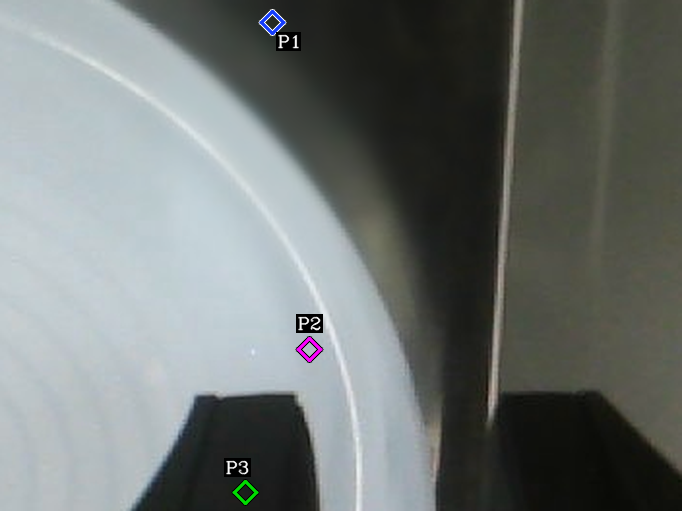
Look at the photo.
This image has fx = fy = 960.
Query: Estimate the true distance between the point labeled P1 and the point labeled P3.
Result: about 80 mm
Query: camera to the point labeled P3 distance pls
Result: about 93 mm
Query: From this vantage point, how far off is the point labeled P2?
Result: about 156 mm
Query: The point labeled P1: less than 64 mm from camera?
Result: no
